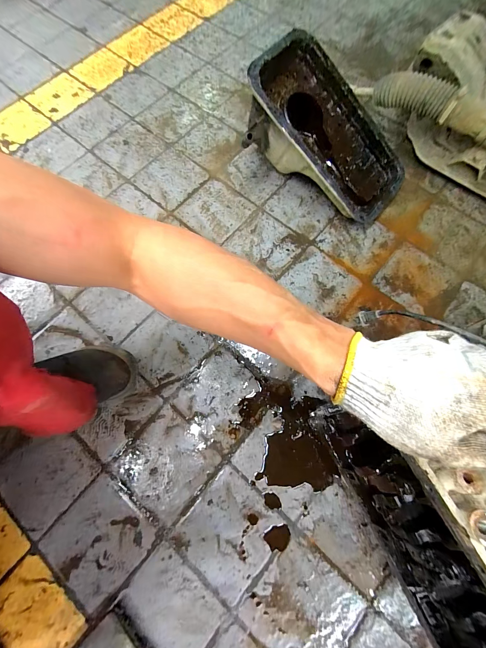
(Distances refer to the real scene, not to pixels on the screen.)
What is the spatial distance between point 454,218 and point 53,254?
2.615 ft

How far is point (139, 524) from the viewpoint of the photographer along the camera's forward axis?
434mm

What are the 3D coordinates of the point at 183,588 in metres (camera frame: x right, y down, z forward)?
(-0.096, 0.424, 0.409)

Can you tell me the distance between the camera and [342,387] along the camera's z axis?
202 mm

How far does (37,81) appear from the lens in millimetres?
777

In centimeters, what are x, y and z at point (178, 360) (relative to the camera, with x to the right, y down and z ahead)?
(-13.1, 7.4, 51.5)

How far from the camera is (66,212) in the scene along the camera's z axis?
0.188 metres

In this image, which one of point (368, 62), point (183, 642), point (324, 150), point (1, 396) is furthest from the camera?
point (368, 62)

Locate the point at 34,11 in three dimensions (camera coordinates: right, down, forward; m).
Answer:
(-0.757, -1.131, 0.925)

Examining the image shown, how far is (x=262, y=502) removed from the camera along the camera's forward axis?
0.443 meters

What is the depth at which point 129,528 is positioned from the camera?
43.2 cm

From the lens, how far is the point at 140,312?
546mm

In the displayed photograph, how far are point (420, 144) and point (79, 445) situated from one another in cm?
101.4

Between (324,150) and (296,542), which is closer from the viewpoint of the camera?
(296,542)

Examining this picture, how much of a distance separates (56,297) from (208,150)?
52.0 centimetres

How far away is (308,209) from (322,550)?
679 millimetres

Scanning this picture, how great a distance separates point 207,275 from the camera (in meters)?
0.230

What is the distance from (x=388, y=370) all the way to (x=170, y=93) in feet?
3.111

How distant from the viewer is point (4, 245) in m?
0.163

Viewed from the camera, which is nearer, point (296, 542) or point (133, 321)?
point (296, 542)

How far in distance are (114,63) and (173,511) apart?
122.0 cm

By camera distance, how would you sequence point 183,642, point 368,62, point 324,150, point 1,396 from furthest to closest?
point 368,62 > point 324,150 > point 183,642 > point 1,396

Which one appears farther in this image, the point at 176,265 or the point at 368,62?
the point at 368,62
